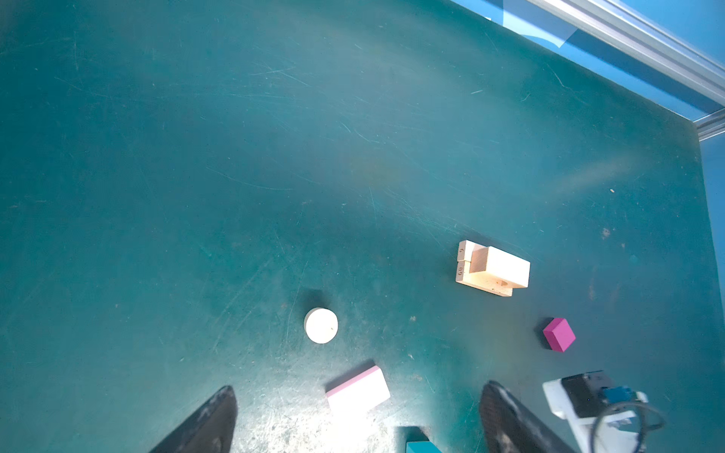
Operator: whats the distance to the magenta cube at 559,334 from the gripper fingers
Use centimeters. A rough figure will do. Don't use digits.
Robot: Thirty-six centimetres
